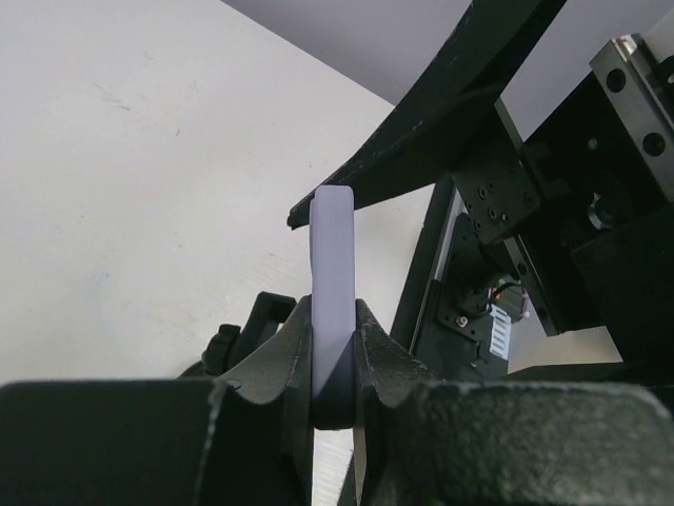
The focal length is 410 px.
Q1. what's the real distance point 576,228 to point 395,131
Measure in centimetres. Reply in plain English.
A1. The Euclidean distance from point 576,228 to point 395,131 measures 7.7cm.

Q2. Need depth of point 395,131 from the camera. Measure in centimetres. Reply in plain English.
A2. The camera sees point 395,131 at a depth of 15.2cm.

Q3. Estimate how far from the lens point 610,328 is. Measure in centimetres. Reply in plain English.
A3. The camera sees point 610,328 at a depth of 13.5cm.

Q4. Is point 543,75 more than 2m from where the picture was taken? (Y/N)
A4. N

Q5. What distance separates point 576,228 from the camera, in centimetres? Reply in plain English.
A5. The z-distance from the camera to point 576,228 is 15.4cm.

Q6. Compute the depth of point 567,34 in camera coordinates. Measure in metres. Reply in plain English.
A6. In this image, the depth of point 567,34 is roughly 0.586m.

